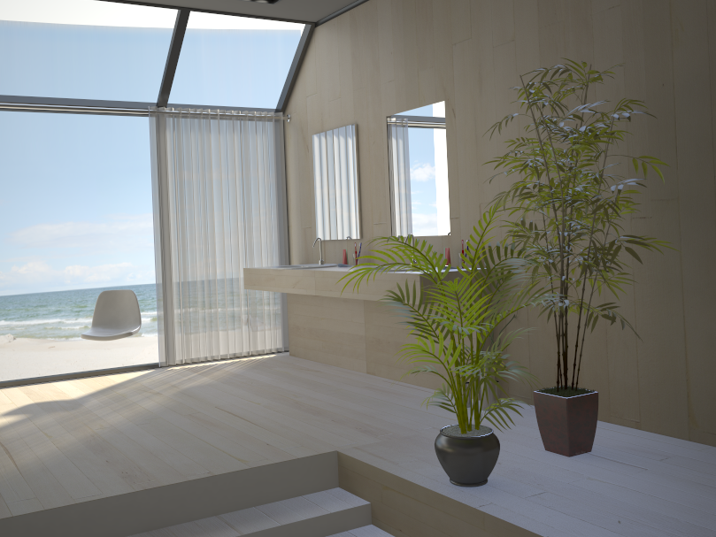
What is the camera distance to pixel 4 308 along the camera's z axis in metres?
15.1

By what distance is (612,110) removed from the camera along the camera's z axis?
3930 mm

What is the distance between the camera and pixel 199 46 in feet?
53.5

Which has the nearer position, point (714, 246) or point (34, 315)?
point (714, 246)

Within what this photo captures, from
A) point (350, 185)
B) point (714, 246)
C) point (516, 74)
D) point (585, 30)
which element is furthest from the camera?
point (350, 185)

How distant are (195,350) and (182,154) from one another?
5.25 feet

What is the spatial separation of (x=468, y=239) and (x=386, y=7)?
1.83 m

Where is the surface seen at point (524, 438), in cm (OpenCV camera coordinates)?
(79, 81, 384)

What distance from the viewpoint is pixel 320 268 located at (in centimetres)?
575

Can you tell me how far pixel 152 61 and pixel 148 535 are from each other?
14.4 metres

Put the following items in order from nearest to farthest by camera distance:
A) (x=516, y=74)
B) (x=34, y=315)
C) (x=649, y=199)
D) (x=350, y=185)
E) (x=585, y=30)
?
(x=649, y=199), (x=585, y=30), (x=516, y=74), (x=350, y=185), (x=34, y=315)

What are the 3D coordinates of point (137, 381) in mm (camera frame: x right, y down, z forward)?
(-1620, 831, 5734)

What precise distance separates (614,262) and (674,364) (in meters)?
0.67

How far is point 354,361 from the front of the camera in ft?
19.2

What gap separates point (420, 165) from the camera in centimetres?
526

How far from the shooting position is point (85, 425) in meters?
4.39

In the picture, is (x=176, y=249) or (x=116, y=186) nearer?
(x=176, y=249)

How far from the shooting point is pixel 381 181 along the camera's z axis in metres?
5.65

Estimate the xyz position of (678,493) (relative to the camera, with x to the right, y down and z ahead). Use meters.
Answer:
(1.19, 0.83, 3.01)

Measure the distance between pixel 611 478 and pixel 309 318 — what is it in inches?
139

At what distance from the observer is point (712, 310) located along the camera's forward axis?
3560 millimetres

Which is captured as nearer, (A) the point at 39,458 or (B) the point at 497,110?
(A) the point at 39,458

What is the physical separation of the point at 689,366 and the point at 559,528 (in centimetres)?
136
